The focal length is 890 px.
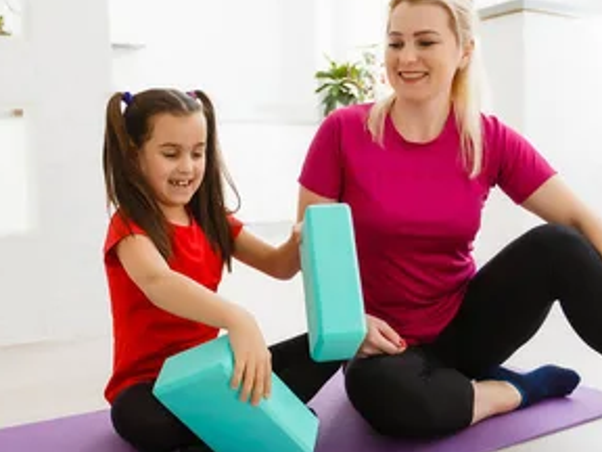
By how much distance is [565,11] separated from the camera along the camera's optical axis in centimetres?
373

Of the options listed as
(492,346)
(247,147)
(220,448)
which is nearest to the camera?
(220,448)

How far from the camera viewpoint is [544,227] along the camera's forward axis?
1555mm

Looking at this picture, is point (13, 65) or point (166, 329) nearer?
point (166, 329)

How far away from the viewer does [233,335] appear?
4.26 feet

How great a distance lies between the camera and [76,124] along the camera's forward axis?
2.84 m

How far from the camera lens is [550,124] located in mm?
3688

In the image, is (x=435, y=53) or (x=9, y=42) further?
(x=9, y=42)

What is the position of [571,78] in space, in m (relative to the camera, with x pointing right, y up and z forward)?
(1.09, 0.59, 3.76)

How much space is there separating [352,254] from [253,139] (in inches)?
204

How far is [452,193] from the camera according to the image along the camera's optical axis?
5.56ft

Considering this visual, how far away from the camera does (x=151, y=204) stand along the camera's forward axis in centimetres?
150

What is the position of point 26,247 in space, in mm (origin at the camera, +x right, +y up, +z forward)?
(-862, -68, 2744)

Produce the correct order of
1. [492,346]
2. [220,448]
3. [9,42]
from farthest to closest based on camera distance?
[9,42], [492,346], [220,448]

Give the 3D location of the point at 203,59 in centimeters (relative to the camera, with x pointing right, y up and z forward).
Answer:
(-79, 134, 729)

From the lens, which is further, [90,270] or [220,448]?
[90,270]

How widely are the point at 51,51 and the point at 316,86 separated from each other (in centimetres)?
485

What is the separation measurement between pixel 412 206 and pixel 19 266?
152cm

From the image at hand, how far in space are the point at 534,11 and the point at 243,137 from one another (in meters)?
3.19

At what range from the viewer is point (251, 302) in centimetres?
364

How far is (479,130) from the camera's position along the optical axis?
1.71m

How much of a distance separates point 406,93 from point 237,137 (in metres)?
4.86

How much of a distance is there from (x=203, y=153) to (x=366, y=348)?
1.50 ft
